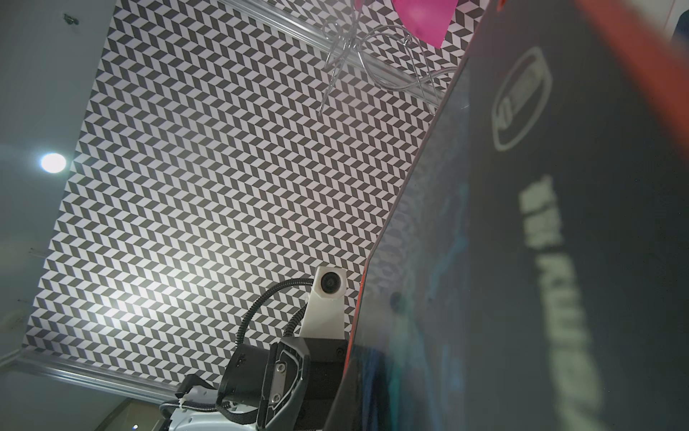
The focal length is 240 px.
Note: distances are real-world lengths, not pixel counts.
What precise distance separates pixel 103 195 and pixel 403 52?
2.705 ft

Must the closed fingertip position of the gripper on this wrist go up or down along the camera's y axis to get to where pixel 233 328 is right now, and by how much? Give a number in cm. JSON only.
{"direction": "down", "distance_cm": 23.7}

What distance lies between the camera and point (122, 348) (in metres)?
0.654

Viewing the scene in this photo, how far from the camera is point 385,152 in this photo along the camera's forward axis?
703 millimetres

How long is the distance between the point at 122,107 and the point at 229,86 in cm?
25.1

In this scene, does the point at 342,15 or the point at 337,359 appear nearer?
the point at 337,359

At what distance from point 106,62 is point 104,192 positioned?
28.6cm

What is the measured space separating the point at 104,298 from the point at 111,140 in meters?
0.380

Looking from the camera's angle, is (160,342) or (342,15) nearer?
(342,15)

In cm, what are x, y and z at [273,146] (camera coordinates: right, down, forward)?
(-22.1, -19.1, 65.3)

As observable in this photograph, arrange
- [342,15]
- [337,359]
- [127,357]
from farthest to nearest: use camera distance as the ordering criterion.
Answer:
[127,357] > [342,15] > [337,359]

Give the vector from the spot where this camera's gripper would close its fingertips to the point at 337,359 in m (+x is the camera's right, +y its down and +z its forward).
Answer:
(-0.015, 0.057, 0.107)

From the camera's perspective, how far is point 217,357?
2.305 ft

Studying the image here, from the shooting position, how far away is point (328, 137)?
67.3 centimetres

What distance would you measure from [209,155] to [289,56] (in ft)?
1.054

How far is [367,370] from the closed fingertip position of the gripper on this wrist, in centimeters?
0.8

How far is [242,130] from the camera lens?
635 mm

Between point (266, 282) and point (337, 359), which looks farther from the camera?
point (266, 282)

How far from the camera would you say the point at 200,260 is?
0.658 meters

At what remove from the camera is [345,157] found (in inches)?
27.05

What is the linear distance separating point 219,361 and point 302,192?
52.5cm

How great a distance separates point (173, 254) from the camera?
644 mm

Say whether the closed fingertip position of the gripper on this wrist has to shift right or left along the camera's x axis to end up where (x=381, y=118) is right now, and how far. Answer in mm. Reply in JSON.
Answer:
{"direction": "right", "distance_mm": 75}

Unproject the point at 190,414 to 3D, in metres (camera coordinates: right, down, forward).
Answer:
(-0.266, 0.289, 0.387)

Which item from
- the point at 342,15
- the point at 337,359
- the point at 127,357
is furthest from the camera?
the point at 127,357

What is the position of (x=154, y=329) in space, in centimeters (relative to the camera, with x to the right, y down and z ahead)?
(-55.3, 27.7, 66.1)

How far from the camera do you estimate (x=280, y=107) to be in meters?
0.643
